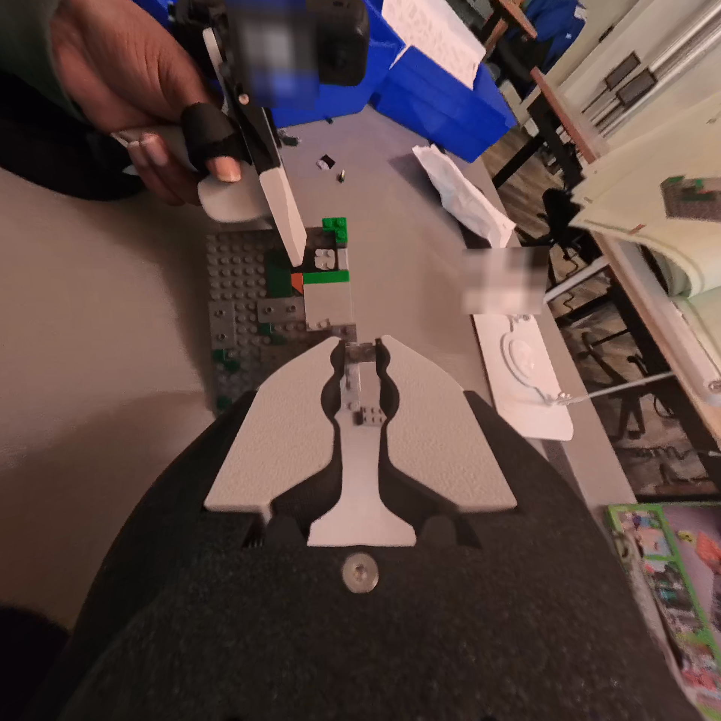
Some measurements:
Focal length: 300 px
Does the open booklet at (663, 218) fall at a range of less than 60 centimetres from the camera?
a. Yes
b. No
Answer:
a.
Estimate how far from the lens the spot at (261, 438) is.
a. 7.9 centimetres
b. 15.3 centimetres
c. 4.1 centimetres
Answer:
a.
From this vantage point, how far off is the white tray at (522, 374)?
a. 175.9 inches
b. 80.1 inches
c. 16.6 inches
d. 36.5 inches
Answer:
c.
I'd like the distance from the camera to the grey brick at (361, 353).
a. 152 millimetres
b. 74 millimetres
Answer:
a.
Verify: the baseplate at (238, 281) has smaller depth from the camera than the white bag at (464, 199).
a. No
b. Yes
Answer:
b.
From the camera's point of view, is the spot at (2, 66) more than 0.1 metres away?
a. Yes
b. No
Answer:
a.
